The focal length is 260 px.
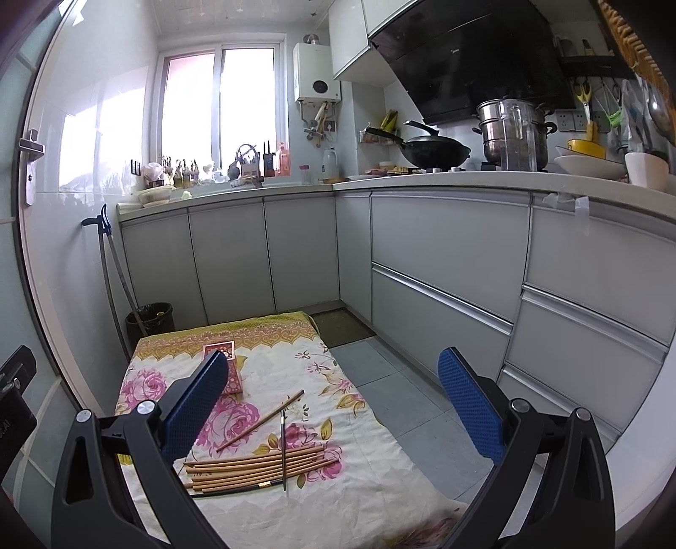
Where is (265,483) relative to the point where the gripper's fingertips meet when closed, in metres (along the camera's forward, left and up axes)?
(0.181, 0.108, -0.288)

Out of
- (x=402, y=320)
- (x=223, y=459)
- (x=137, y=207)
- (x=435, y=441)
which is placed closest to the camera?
(x=223, y=459)

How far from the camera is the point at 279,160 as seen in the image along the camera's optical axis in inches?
69.96

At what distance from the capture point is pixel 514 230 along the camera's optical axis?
1.648ft

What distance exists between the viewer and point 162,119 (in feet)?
4.671

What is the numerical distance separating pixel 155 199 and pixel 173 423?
5.296 ft

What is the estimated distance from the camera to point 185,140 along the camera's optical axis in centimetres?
155.9

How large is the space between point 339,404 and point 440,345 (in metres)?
0.489

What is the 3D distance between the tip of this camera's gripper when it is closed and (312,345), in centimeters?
61.3

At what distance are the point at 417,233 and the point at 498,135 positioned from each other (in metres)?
0.455

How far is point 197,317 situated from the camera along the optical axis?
1.301 metres

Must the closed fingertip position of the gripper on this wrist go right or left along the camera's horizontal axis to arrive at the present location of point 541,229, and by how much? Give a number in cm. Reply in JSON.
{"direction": "right", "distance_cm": 45.7}

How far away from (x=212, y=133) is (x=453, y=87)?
5.520 feet

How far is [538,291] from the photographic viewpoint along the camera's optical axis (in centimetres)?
46.1

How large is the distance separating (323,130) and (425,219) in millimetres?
1402

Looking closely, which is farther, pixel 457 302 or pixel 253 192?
pixel 253 192

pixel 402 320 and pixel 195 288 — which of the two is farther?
pixel 195 288

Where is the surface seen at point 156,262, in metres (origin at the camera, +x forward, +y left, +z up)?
(1.133, 0.924, 0.087)

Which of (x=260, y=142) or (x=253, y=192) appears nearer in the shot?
(x=253, y=192)

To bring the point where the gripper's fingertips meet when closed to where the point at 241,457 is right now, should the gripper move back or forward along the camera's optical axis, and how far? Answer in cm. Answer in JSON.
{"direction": "forward", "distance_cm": 23.0}

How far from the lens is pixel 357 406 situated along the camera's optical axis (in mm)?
486

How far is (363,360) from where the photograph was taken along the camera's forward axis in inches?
45.22

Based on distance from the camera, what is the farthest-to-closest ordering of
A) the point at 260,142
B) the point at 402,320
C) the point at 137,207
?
the point at 260,142 → the point at 137,207 → the point at 402,320

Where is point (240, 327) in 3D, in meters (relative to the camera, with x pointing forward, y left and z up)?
(0.818, 0.310, -0.161)

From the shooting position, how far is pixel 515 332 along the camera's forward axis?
1.752 feet

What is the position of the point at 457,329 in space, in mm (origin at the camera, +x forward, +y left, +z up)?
(743, -388, -157)

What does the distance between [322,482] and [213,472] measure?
0.188 metres
